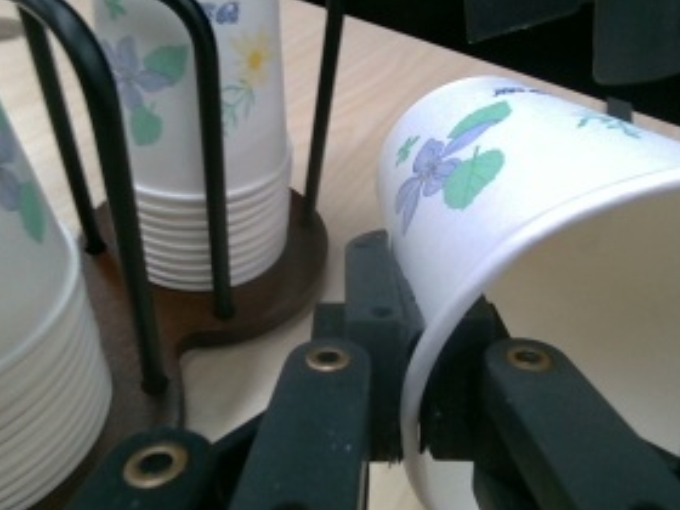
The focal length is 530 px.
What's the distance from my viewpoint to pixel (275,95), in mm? 178 millimeters
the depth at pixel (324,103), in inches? 8.0 inches
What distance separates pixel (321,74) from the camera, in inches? 7.6 inches
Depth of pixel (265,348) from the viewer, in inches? 8.1 inches
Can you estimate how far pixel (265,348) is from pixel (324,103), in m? 0.098 meters
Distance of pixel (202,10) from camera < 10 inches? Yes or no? Yes
